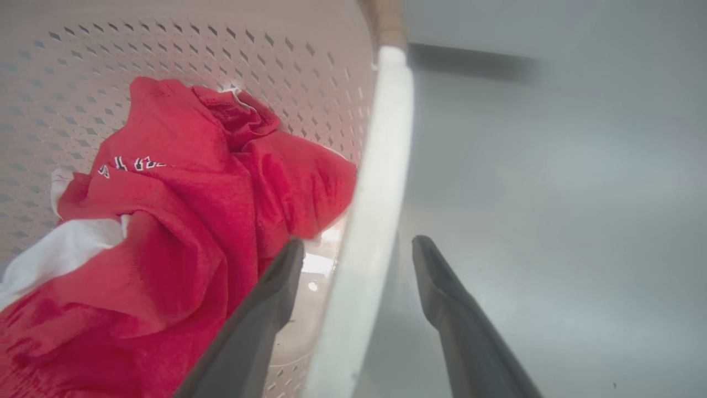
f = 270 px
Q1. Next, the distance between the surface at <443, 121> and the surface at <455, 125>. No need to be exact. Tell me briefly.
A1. Best guess: 11 mm.

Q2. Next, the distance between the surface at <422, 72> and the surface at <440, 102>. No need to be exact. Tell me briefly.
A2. Best guess: 33 mm.

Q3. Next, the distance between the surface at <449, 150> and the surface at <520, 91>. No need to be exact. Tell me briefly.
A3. Best guess: 80 mm.

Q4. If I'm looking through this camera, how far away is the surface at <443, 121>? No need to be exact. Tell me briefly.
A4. Depth: 230 mm.

